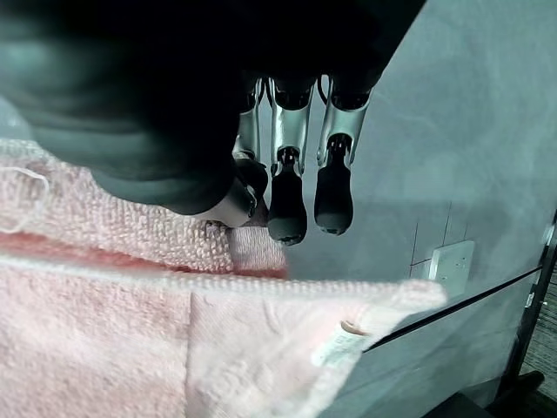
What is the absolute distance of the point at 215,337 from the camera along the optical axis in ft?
0.588

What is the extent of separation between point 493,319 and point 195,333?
589 millimetres

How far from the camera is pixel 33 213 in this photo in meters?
0.132

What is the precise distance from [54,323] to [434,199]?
0.381 metres

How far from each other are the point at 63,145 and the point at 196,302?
0.427 feet

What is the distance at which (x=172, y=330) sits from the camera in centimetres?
16.3

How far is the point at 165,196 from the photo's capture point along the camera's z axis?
67 millimetres

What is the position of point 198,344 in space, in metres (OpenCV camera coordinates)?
(-0.044, 0.078, 0.175)

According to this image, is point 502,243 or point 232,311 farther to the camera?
point 502,243

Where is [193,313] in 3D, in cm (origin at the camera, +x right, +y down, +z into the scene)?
(-4.5, 5.6, 16.8)

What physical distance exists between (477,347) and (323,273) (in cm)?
44.5

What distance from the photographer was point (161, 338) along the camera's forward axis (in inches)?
6.37

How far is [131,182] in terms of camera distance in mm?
62

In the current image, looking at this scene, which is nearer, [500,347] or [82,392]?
[82,392]

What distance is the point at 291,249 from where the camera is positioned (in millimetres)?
252

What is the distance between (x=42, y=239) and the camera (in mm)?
133

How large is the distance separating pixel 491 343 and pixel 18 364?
0.718 meters

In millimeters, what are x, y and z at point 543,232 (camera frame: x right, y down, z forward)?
(513, 17, 506)

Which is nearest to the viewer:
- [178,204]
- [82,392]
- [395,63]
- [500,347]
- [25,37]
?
[25,37]

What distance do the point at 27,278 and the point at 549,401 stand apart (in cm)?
94.0

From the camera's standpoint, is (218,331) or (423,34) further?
(423,34)

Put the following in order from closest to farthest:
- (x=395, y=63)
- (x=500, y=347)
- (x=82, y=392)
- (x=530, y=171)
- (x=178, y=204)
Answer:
(x=178, y=204), (x=82, y=392), (x=395, y=63), (x=530, y=171), (x=500, y=347)

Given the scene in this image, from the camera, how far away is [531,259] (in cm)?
51.6
